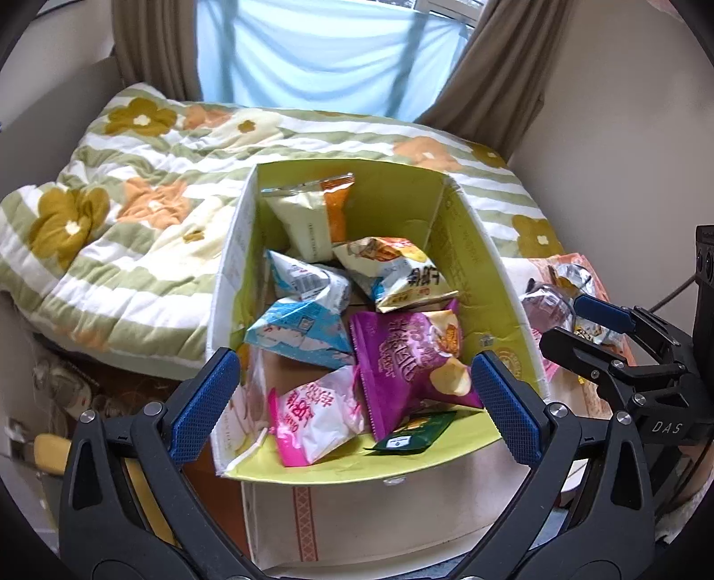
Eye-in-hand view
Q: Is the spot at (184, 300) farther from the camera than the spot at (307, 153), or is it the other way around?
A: the spot at (307, 153)
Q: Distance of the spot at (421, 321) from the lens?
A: 9.9 inches
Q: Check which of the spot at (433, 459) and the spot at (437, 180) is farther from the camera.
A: the spot at (437, 180)
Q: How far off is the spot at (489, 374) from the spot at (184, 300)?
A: 20.7 inches
